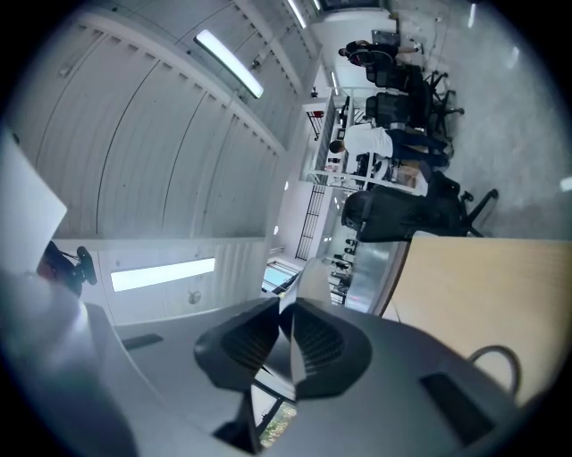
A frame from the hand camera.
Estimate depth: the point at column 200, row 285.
183.0 centimetres
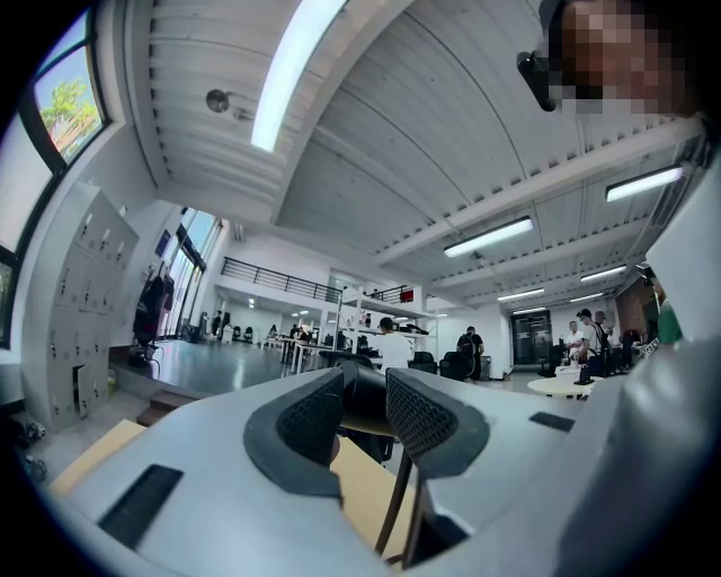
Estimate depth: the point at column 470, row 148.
109.8 centimetres
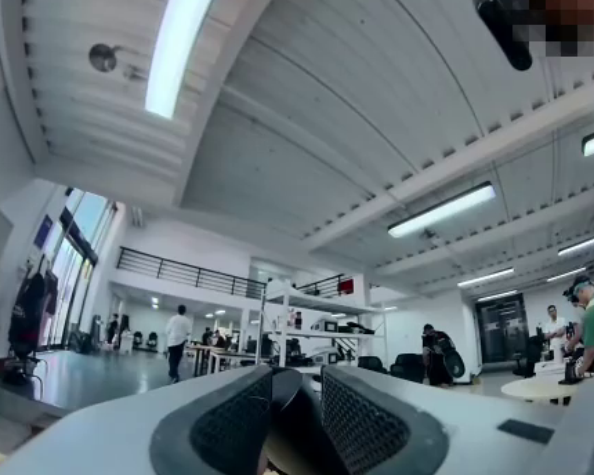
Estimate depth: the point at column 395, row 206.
212.1 centimetres
